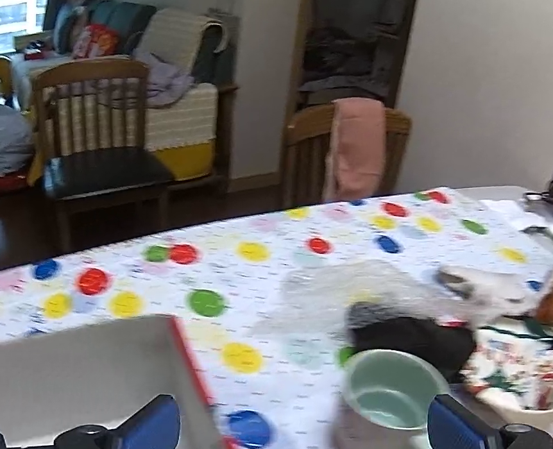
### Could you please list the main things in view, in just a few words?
Table, spotted cloth, box, cup, chairs, crumpled plastic, pink cloth.

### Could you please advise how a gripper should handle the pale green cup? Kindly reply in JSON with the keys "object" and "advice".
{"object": "pale green cup", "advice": "Grip it gently but firmly, keep it upright in case it holds anything, and set it down softly because it may be breakable."}

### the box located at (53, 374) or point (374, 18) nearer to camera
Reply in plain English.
Comparing the box located at (53, 374) and point (374, 18), the smaller distance from the camera belongs to the box located at (53, 374).

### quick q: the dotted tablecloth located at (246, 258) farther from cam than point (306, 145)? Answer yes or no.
No.

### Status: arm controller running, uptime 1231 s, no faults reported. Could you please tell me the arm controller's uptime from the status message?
The arm controller's uptime is 1231 s.

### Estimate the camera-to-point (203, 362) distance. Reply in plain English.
Seen from the camera, point (203, 362) lies at a depth of 0.46 metres.

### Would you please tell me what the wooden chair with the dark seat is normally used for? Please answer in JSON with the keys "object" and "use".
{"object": "wooden chair with a dark seat", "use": "sitting on"}

